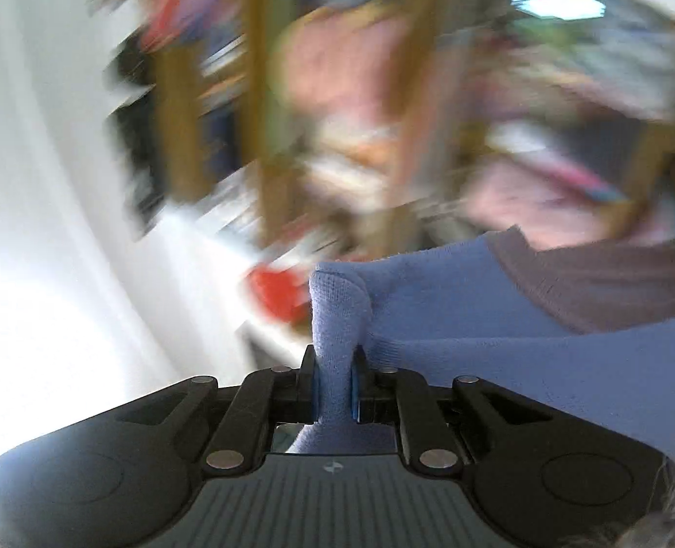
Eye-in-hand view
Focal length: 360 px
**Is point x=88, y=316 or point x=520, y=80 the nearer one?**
That would be point x=520, y=80.

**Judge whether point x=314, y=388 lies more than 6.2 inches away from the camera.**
no

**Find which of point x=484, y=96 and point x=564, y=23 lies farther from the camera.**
It's point x=484, y=96.

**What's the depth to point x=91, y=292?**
About 73.5 inches from the camera.

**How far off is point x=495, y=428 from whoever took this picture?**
2.5 inches from the camera.

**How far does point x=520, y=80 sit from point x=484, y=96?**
~2.0 inches

